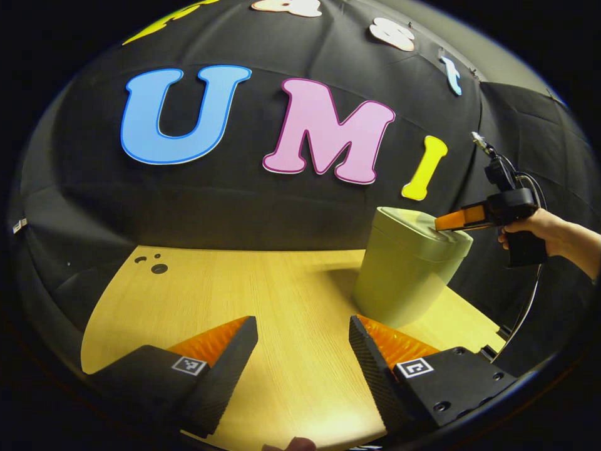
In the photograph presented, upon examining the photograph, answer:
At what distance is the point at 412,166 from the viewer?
0.61 metres

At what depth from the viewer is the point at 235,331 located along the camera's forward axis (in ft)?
0.37

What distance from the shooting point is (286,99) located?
1.365ft

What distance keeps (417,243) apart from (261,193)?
41.3 cm

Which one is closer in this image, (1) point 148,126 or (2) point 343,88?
(1) point 148,126

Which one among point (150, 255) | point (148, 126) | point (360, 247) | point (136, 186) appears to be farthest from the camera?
point (360, 247)

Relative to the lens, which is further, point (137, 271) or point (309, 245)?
point (309, 245)

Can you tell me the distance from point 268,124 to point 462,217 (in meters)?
0.48

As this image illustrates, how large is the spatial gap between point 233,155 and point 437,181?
778mm

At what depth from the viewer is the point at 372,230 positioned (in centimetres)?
45.3

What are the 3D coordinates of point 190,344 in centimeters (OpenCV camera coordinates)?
(-6.6, 8.0, 8.6)

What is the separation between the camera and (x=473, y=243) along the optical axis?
77.0 cm

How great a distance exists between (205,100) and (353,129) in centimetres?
41.1

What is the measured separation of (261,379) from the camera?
242 mm

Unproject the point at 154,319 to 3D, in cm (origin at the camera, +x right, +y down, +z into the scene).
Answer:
(-32.0, 23.0, 30.5)

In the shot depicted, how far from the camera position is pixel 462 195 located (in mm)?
766

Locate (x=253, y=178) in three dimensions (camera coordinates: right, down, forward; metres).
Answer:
(-0.124, -0.144, 0.511)

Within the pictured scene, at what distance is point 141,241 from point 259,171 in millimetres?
480

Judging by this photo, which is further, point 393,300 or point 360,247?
point 360,247

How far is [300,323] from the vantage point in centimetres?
39.6

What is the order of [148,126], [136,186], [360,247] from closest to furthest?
1. [148,126]
2. [136,186]
3. [360,247]

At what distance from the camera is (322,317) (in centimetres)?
42.1

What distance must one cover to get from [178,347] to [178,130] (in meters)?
0.51
